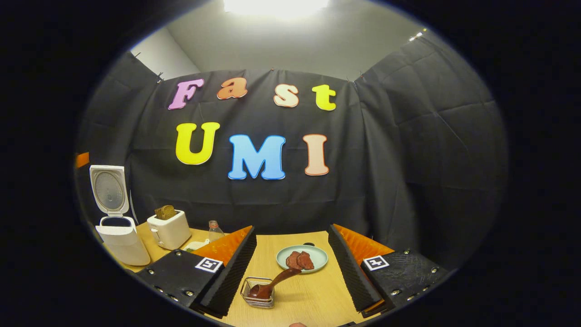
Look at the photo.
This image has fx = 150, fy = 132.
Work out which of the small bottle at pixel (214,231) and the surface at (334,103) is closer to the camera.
the small bottle at pixel (214,231)
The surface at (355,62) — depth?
1606 mm
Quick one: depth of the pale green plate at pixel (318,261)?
424 mm
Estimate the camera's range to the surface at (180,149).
764 mm
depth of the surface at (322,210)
874 mm
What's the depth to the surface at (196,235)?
572 mm
